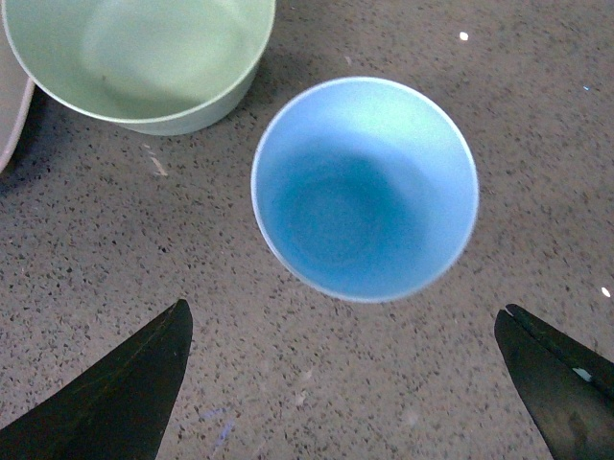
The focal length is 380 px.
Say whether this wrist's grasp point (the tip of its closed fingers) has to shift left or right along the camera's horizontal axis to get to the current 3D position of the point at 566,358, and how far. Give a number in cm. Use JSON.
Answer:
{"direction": "right", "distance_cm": 4.4}

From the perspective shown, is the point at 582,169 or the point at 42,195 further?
the point at 582,169

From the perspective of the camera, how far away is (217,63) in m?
0.214

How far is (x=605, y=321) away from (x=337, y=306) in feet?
0.503

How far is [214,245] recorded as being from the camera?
204 mm

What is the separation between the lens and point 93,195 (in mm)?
203

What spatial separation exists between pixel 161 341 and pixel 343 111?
0.105 m

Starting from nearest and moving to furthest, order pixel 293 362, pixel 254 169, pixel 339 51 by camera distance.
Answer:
pixel 254 169, pixel 293 362, pixel 339 51

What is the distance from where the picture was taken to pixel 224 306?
0.657ft

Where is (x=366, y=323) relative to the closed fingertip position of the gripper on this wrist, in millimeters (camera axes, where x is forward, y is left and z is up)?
(103, -23, -26)

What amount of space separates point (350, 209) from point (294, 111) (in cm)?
9.0

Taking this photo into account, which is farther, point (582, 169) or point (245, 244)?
point (582, 169)

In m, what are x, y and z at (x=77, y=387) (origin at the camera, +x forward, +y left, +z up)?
(0.068, 0.041, -0.027)

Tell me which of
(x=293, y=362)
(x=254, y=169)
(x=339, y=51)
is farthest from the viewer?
(x=339, y=51)

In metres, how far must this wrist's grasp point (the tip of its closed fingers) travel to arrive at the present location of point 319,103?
0.077

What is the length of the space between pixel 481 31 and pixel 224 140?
0.577 ft

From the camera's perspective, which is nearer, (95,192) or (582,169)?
(95,192)

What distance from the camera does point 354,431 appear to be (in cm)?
19.6

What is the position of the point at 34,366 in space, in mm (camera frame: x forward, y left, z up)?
(188, 135, -65)

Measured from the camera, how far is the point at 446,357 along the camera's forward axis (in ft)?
0.673

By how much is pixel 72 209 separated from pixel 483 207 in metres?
0.227

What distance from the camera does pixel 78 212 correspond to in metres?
0.201

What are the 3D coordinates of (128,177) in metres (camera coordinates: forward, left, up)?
(0.205, 0.096, 0.031)

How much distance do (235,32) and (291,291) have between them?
0.147m

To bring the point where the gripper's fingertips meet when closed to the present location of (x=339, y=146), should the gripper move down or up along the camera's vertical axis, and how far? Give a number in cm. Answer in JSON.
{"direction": "up", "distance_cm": 6.2}

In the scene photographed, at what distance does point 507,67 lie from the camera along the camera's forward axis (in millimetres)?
237

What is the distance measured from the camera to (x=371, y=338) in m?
0.204
